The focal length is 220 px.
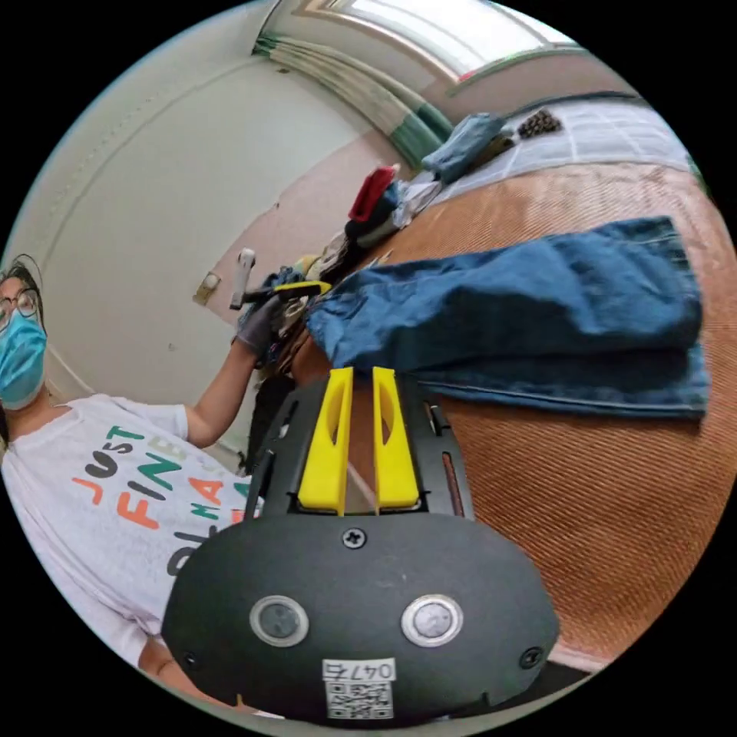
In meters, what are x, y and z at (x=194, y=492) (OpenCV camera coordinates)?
(-0.245, 0.162, 0.212)

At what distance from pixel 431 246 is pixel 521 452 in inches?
16.10

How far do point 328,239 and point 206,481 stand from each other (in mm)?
1367

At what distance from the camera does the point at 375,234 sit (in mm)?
653

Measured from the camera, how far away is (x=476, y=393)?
0.580ft

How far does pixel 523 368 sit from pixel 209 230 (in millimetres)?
1459

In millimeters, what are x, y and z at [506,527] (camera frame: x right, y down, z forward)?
(94, 105, 109)

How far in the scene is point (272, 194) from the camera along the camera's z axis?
940mm

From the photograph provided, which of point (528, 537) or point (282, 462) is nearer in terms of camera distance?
point (282, 462)

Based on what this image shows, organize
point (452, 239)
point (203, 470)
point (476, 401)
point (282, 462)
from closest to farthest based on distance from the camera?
point (282, 462), point (476, 401), point (203, 470), point (452, 239)

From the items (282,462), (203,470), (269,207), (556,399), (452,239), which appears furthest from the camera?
(269,207)

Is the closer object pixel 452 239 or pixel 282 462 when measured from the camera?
pixel 282 462

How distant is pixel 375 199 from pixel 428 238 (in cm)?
29.6

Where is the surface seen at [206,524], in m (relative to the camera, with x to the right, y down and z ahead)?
(-0.203, 0.184, 0.179)

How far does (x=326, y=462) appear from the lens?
71mm

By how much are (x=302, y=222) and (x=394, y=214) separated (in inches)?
31.64

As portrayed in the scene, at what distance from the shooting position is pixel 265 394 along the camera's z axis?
0.561 m

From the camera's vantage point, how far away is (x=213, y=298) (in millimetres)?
961

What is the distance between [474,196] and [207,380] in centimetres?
145.1

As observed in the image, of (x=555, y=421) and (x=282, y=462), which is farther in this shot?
(x=555, y=421)

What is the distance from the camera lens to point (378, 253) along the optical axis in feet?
2.020

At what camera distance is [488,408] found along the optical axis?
0.167 m

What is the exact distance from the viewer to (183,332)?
2.980 ft
